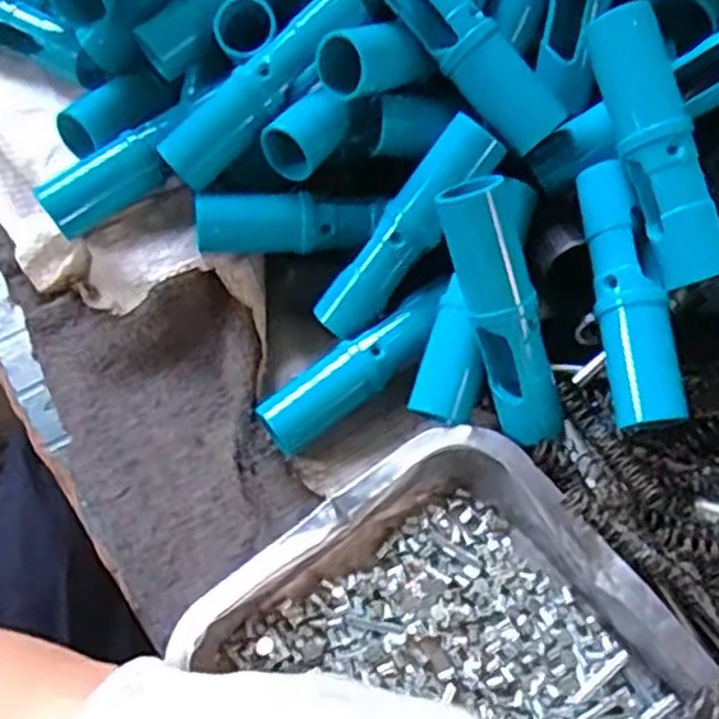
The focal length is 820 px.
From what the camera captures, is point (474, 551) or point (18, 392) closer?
point (474, 551)

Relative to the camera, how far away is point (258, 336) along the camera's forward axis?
0.416 m

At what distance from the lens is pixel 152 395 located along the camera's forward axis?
1.386 feet

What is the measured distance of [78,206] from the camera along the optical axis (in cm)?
41.3

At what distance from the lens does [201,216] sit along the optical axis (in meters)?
0.407

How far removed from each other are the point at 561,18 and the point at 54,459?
0.329 metres

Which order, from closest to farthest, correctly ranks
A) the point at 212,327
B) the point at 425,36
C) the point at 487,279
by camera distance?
the point at 487,279 → the point at 425,36 → the point at 212,327

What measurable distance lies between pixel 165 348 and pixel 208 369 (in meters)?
0.025

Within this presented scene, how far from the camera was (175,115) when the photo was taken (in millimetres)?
421

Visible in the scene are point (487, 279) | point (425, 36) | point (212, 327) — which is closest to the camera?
point (487, 279)

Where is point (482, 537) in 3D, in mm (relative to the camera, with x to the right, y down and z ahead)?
(57, 83, 376)

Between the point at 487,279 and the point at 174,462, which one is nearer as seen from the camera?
the point at 487,279

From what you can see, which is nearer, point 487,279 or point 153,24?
point 487,279

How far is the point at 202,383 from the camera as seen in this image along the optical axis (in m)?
0.429

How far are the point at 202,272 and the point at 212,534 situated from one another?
5.24 inches

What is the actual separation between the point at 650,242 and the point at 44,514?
1.181 feet

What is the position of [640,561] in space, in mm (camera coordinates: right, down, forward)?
(123, 89, 357)

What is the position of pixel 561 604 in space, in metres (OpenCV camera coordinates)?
(0.090, 0.110, 0.362)

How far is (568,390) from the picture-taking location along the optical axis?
1.311 feet

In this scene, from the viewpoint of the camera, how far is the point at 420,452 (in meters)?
0.370

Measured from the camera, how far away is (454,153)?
386 mm

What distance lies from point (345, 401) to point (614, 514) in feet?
0.446

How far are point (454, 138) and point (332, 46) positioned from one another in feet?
0.226
